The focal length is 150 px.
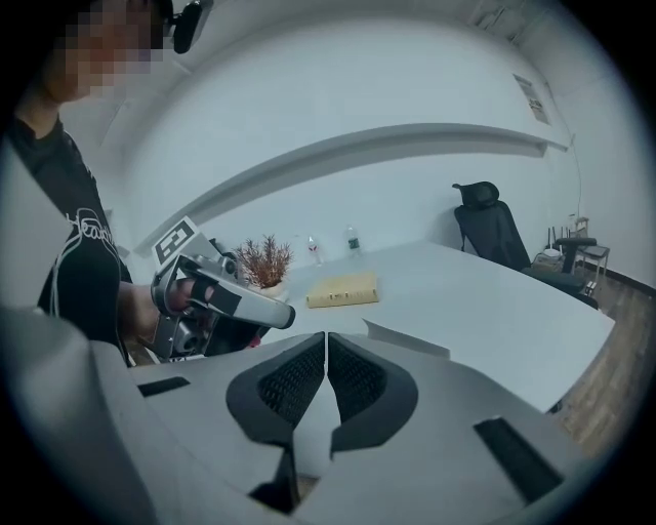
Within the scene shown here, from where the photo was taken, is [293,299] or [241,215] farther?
[241,215]

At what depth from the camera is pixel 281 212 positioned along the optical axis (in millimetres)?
1031

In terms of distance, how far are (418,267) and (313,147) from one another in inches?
34.11

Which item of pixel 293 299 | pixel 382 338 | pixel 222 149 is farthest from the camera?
pixel 222 149

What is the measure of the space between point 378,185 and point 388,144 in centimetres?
29.7

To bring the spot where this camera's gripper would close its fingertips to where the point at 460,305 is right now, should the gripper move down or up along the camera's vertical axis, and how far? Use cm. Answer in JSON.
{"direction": "down", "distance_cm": 5.2}

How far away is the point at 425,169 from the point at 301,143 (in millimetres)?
816

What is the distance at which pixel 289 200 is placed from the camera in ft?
3.298

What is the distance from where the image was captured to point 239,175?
0.869 meters

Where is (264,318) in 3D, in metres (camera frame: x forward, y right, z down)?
(0.126, -0.056, 0.051)

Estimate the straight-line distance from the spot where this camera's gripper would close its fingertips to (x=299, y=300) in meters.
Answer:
0.479

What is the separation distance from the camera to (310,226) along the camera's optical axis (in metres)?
1.034

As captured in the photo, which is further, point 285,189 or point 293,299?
point 285,189

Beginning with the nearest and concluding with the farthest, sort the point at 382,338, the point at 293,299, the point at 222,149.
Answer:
the point at 382,338, the point at 293,299, the point at 222,149

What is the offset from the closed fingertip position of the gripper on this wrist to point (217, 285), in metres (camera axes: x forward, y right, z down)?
(0.023, -0.100, -0.029)

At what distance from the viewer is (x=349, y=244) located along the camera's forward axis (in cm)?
98.4

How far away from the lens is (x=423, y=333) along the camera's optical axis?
262 millimetres

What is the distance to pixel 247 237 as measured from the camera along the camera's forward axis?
1102 mm

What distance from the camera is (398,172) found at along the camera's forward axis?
887mm

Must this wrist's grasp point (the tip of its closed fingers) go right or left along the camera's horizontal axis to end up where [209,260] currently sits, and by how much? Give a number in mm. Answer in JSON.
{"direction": "left", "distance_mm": 137}

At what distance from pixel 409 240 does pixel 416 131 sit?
740 millimetres

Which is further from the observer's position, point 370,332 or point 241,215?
point 241,215

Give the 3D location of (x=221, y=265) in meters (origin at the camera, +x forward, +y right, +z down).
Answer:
(0.175, -0.137, 0.006)

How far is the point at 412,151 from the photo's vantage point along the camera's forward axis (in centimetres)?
83.8

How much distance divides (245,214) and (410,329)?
47.76 inches

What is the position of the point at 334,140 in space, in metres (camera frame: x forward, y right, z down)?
(0.782, 0.032, -0.701)

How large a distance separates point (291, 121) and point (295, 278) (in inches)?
37.82
